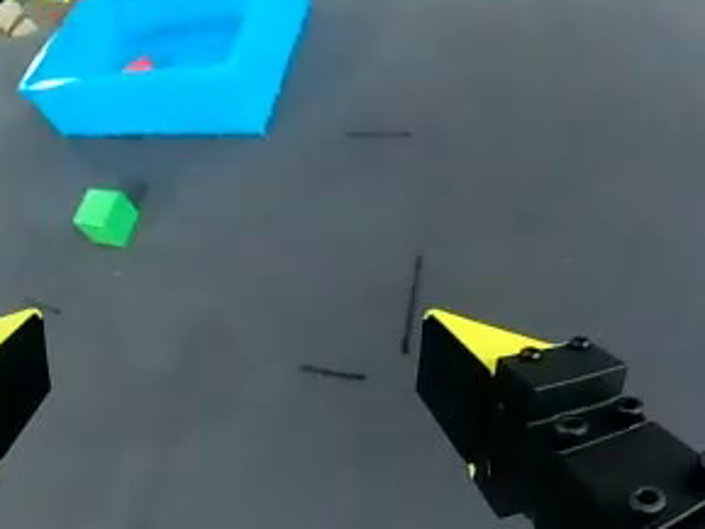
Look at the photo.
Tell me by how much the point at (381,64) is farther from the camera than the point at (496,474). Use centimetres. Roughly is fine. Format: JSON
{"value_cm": 29}
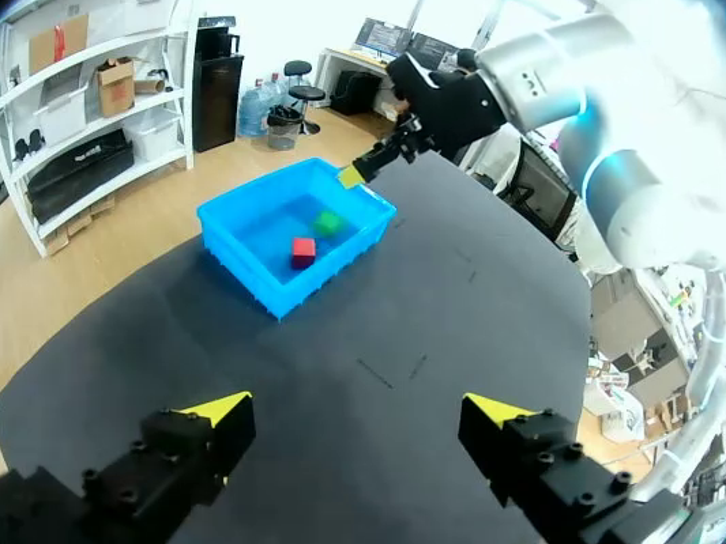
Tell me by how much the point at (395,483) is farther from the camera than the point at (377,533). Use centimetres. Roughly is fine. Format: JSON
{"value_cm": 4}
